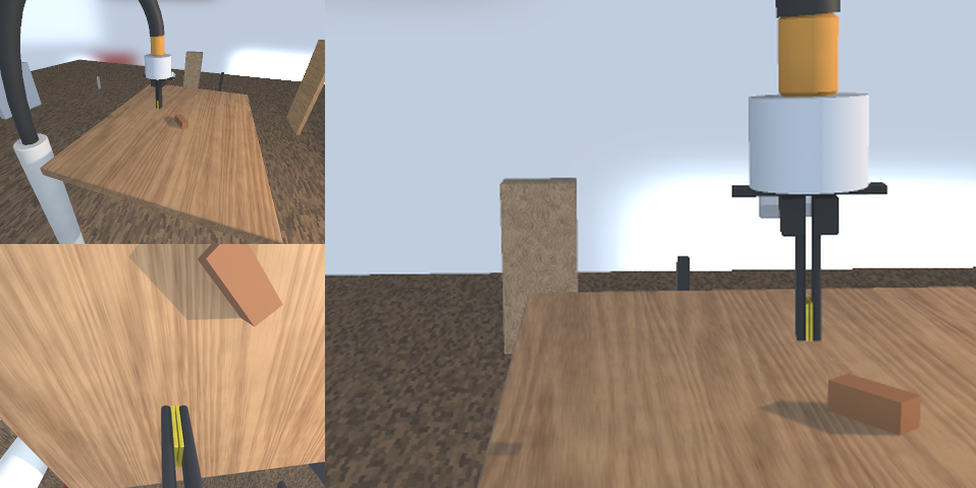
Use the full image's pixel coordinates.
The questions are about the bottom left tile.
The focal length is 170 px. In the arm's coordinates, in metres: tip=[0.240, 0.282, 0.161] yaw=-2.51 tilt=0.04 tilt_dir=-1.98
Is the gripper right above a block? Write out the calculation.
Block: pixel (241, 280)
Going straight down, the gripper lands at: (164, 353)
Error right in the picture ≈ 0.055 m
Error up in the picture ≈ 0.076 m
Picture right, in the arm's axes = (cos(yaw), sin(yaw)) = (cos(-2.51), sin(-2.51)) = (-0.807, -0.590)
Picture up, in the arm's axes = (-sin(yaw), cos(yaw)) = (0.590, -0.807)
Move = error right * picture right + error up * picture up = 0.055 * (-0.807, -0.590) + 0.076 * (0.590, -0.807) = (0.000, -0.094) m
Goal = tip + move = (0.240, 0.282) + (0.000, -0.094) = (0.240, 0.188) m
Distance to move = sqrt(0.000^2 + (-0.094)^2) = 0.094 m
Lined up (within 0.02 m)? 0.094 >= 0.02, so no
